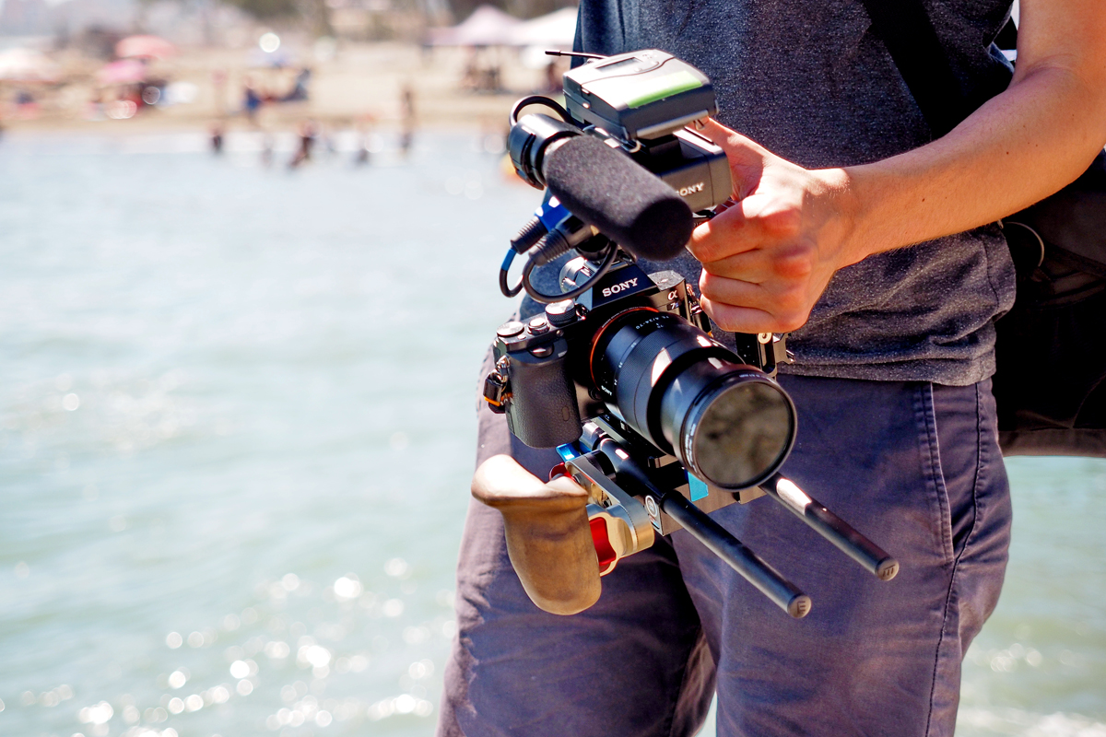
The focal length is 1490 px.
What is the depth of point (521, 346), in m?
0.976
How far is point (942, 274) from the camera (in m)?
1.071
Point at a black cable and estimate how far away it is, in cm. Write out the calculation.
Pixel: (573, 292)
Edge pixels: (526, 293), (613, 265)
Size in pixels = sqrt((613 - 526)^2 + (293 - 265)^2) = 91 px
Real size ≈ 5.7 cm
Depth = focal length * real size / size in pixels = 1490 * 5.7 / 91 = 93.3 cm
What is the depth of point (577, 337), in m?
0.986
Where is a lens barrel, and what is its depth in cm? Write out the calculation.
Pixel: (692, 397)
Edge pixels: (599, 331), (783, 461)
Size in pixels = sqrt((783 - 599)^2 + (461 - 331)^2) = 225 px
Real size ≈ 13.4 cm
Depth = focal length * real size / size in pixels = 1490 * 13.4 / 225 = 88.7 cm
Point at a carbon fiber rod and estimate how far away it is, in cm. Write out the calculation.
Pixel: (735, 555)
Edge pixels: (663, 495), (806, 613)
Size in pixels = sqrt((806 - 663)^2 + (613 - 495)^2) = 185 px
Real size ≈ 10.5 cm
Depth = focal length * real size / size in pixels = 1490 * 10.5 / 185 = 84.6 cm
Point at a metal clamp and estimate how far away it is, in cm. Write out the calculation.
Pixel: (610, 514)
Edge pixels: (581, 455), (631, 554)
Size in pixels = sqrt((631 - 581)^2 + (554 - 455)^2) = 111 px
Real size ≈ 7.2 cm
Depth = focal length * real size / size in pixels = 1490 * 7.2 / 111 = 96.6 cm
